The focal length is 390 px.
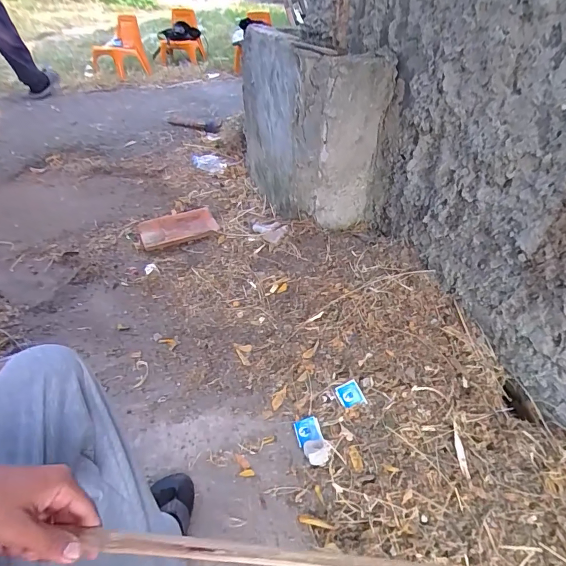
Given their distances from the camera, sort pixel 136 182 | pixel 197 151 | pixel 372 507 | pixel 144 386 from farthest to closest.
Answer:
pixel 197 151 > pixel 136 182 > pixel 144 386 > pixel 372 507

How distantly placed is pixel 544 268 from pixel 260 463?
30.13 inches

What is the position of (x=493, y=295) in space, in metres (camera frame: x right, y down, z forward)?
(0.547, 0.033, 1.022)

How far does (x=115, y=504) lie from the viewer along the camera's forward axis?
562 mm

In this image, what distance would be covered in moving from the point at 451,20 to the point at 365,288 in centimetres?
70.9

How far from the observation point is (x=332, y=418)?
95.2 centimetres

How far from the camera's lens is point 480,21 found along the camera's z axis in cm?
86.7

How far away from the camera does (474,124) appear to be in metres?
0.955

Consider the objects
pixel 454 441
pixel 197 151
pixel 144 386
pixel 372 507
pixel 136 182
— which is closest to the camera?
pixel 372 507

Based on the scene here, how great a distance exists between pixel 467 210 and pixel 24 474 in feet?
3.486

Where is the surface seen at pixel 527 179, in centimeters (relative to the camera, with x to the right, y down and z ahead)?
(54.2, -22.9, 87.3)

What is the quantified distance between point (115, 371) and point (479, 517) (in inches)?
35.62

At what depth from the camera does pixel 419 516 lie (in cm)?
77.0

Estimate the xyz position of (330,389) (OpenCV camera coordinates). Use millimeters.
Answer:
(121, 268, 998)

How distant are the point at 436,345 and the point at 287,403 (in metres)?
0.434

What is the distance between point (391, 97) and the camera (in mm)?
1194

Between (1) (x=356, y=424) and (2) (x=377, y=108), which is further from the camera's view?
(2) (x=377, y=108)

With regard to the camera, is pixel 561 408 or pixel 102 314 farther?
pixel 102 314

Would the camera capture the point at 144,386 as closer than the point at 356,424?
No

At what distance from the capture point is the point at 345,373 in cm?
102.7

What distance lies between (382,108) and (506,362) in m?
0.815

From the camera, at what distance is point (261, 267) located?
132.8cm

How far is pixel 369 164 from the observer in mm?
1326
